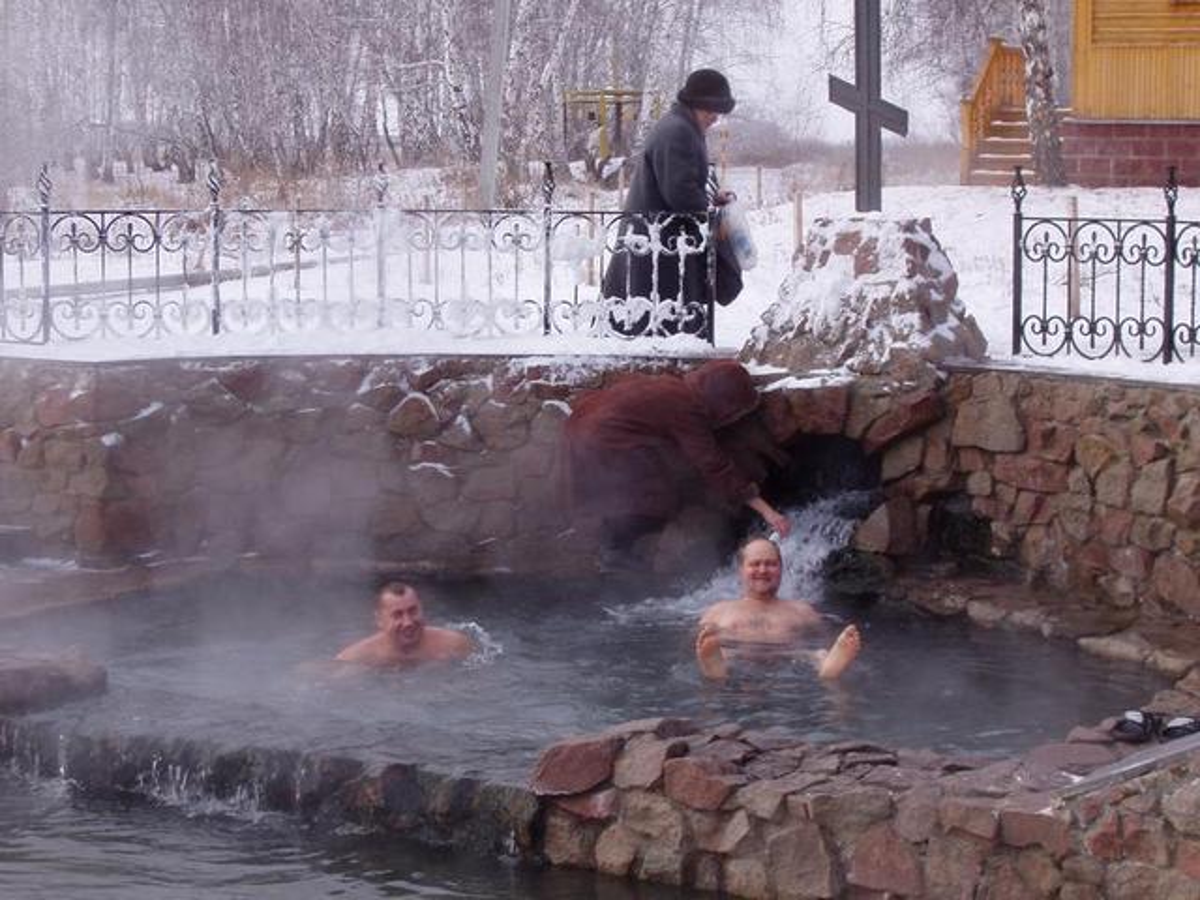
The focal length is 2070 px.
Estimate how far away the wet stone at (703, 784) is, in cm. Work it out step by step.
Endpoints: (663, 770), (743, 782)
Physical size ≈ 27.5 cm
Size in the image = √((743 − 663)² + (782 − 770)²) = 81 px
Distance = focal length × physical size / size in the image = 2070 × 27.5 / 81 = 702.8 cm
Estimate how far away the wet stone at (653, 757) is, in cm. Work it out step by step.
Endpoints: (614, 784), (684, 742)
Physical size ≈ 28.3 cm
Size in the image = √((684 − 614)² + (784 − 742)²) = 82 px
Distance = focal length × physical size / size in the image = 2070 × 28.3 / 82 = 714.4 cm
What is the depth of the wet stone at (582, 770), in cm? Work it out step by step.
Endpoints: (531, 776), (616, 759)
Physical size ≈ 30.3 cm
Size in the image = √((616 − 531)² + (776 − 759)²) = 87 px
Distance = focal length × physical size / size in the image = 2070 × 30.3 / 87 = 720.9 cm
